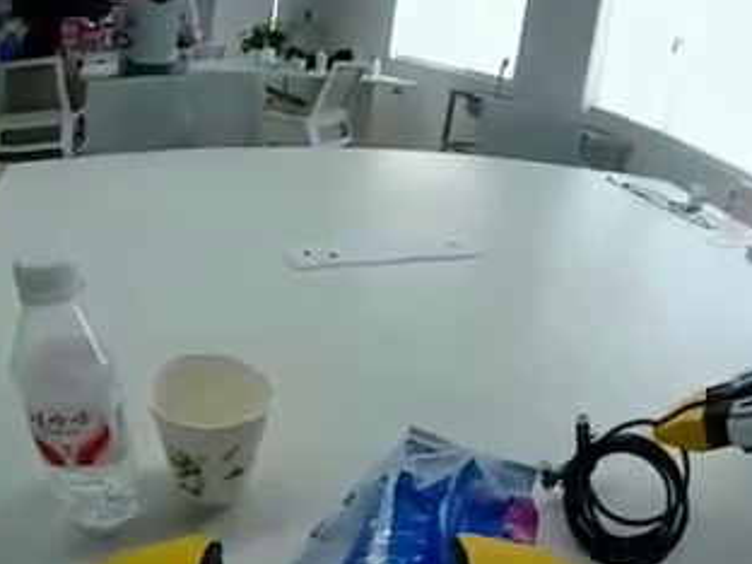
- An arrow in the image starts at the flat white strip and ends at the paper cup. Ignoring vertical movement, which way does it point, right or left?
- left
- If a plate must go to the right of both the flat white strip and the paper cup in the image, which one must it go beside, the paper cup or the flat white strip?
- the flat white strip
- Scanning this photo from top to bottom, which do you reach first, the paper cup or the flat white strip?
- the flat white strip
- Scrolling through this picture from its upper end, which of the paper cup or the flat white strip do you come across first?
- the flat white strip
